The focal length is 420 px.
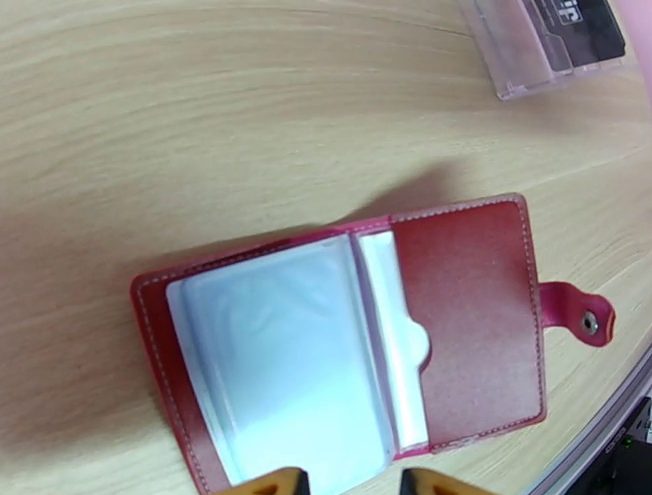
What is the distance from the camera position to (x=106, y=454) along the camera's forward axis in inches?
4.51

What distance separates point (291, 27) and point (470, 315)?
13.6cm

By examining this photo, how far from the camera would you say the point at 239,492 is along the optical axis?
0.236 feet

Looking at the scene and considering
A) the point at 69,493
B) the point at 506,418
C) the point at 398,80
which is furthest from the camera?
the point at 398,80

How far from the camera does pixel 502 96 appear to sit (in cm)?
21.4

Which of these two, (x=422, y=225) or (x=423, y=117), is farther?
(x=423, y=117)

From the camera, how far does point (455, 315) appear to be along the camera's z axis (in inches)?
6.09

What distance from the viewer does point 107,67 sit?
120 mm

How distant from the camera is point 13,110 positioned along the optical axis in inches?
4.08

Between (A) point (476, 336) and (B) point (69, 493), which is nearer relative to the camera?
(B) point (69, 493)

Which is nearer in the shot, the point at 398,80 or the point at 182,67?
the point at 182,67

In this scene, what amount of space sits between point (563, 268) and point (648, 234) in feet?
0.681

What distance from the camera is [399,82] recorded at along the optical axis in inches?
7.04

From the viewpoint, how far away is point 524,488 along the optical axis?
0.221 meters

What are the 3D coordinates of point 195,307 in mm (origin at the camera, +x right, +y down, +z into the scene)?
(-39, 18, 122)

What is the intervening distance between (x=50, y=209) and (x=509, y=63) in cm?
25.0

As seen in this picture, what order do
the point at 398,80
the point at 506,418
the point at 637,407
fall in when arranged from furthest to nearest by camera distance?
1. the point at 637,407
2. the point at 398,80
3. the point at 506,418

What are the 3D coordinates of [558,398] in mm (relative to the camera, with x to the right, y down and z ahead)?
(156, 100, 237)

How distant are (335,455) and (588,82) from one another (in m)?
0.340

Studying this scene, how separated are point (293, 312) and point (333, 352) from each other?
0.021 metres

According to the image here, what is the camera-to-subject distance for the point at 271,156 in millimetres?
149

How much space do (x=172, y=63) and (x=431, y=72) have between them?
0.122 m

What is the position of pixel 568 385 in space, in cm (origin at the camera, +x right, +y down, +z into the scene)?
(16.8, 9.4, 24.4)
